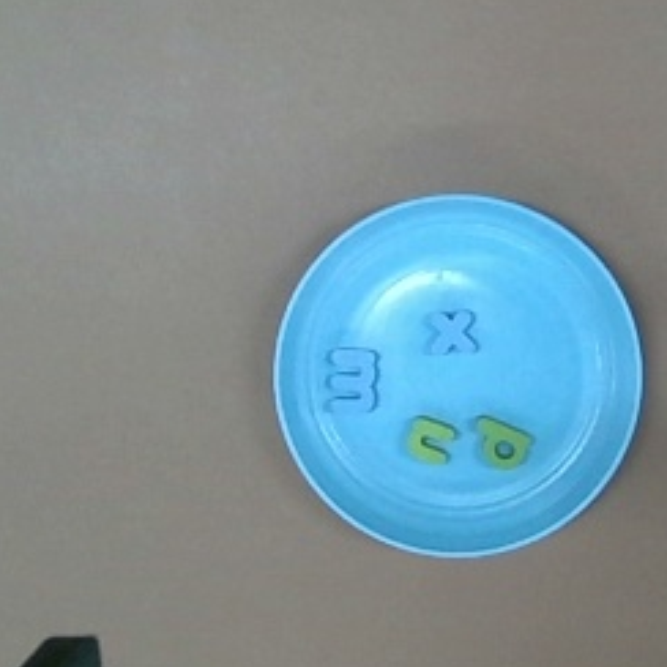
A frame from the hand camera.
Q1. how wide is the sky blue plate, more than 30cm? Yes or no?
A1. No.

